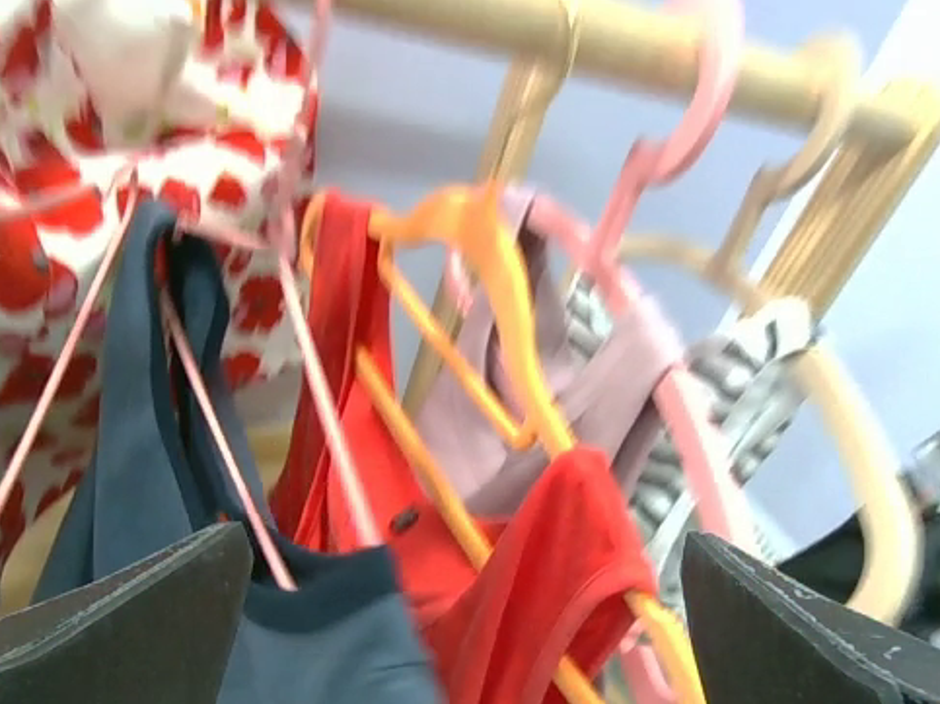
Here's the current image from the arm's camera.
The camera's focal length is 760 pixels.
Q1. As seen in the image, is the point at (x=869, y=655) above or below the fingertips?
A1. In the image, the point at (x=869, y=655) is below the fingertips.

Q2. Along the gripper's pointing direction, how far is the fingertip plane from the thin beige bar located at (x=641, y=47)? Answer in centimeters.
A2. 22.1 cm or so.

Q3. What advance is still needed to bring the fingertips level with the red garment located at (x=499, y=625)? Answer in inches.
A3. Estimated 2.5 in.

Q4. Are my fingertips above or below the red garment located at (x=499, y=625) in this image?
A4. In the image, the fingertips are above the red garment located at (x=499, y=625).

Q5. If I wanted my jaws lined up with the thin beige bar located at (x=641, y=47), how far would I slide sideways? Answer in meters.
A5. Best guess: 0.059 m right.

